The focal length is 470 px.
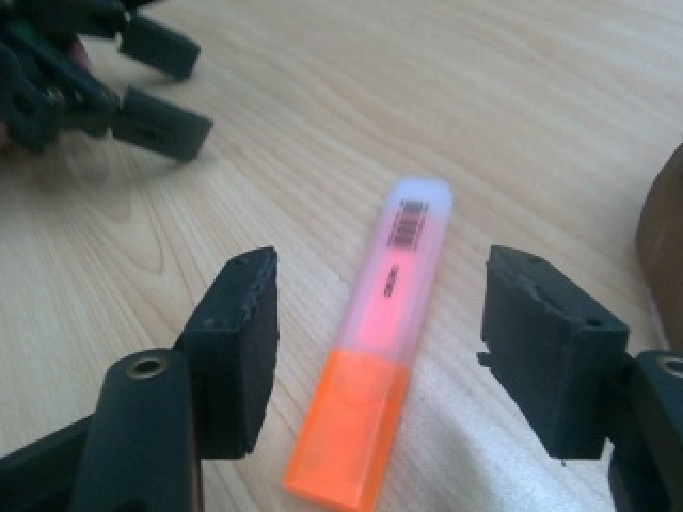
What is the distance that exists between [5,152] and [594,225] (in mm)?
296

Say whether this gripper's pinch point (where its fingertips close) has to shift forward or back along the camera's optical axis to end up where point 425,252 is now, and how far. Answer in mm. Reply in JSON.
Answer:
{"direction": "forward", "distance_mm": 49}

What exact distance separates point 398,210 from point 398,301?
3.9 cm

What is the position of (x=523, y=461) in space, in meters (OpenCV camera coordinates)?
(0.050, 0.057, 0.127)

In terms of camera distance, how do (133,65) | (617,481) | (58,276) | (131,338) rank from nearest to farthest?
1. (617,481)
2. (131,338)
3. (58,276)
4. (133,65)

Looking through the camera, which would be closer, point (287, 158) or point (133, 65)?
point (287, 158)

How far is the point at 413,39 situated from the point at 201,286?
0.199 meters

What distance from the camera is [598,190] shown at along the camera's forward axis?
7.28 inches

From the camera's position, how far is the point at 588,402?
0.073 metres

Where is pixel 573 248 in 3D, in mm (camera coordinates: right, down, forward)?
(85, -3, 169)

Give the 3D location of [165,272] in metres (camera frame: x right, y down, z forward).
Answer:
(-0.071, 0.006, 0.186)

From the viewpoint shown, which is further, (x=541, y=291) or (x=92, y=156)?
(x=92, y=156)

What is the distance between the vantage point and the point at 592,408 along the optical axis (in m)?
0.073

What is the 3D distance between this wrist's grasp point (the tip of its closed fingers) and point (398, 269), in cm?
4.4

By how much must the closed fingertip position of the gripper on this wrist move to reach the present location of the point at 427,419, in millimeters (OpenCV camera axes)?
(17, 42, 25)

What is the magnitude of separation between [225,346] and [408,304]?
8.8 cm

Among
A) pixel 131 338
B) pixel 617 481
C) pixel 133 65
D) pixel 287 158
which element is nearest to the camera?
pixel 617 481

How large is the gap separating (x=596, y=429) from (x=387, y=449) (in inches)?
2.58

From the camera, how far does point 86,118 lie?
0.615ft

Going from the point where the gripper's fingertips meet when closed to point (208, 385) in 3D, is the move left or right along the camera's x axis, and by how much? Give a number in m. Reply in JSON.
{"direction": "left", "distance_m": 0.030}

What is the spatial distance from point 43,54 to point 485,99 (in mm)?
196

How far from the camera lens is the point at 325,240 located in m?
0.187

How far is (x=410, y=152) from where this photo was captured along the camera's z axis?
0.214 metres

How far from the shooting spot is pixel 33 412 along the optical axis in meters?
0.155

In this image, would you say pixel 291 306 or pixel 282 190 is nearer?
pixel 291 306

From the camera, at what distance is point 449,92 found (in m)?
0.239

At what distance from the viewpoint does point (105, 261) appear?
19.4 centimetres
